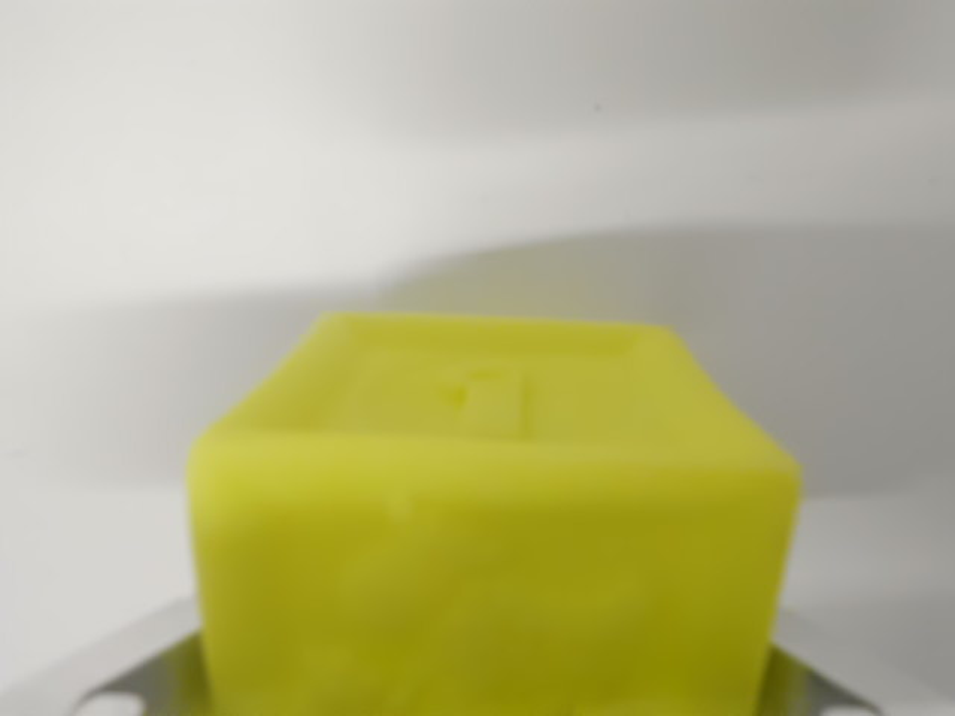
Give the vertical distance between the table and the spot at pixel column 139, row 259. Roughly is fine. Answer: Roughly 0 centimeters.
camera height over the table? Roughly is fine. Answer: Roughly 15 centimeters.
